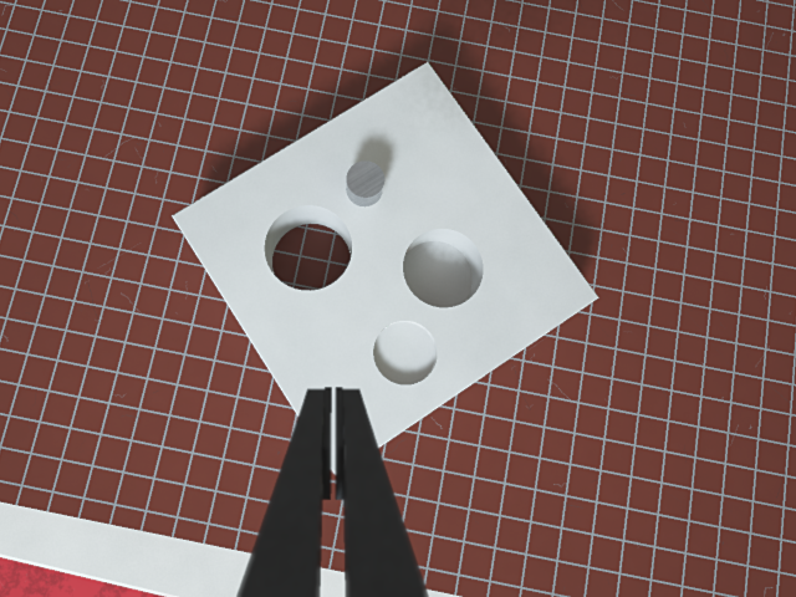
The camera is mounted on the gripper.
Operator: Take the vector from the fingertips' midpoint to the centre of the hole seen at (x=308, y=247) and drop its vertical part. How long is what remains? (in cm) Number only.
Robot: 7
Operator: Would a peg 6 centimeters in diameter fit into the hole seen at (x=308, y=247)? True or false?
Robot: false
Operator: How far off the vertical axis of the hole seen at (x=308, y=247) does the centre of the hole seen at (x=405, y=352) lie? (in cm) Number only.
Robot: 6
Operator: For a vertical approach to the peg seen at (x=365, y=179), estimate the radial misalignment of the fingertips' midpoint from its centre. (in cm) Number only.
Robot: 9
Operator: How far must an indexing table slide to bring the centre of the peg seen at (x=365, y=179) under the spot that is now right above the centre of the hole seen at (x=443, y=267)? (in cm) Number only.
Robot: 5
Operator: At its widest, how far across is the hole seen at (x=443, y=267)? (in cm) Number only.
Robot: 4
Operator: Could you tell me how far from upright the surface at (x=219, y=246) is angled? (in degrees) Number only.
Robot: 90
